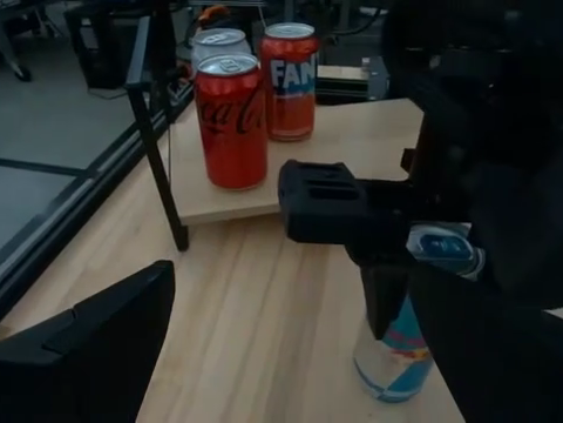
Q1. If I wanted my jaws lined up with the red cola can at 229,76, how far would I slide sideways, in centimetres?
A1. Left 3.8 centimetres.

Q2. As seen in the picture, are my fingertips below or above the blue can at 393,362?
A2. Above.

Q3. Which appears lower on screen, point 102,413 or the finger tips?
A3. Point 102,413.

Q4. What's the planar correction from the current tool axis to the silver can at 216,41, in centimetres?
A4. Left 5.8 centimetres, up 9.0 centimetres.

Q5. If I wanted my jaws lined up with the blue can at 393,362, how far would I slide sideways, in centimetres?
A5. Right 7.4 centimetres.

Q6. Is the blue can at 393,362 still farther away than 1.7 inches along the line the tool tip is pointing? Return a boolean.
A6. True

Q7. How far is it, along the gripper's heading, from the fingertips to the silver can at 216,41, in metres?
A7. 0.328 metres.

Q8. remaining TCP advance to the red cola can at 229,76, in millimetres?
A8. 243 millimetres.

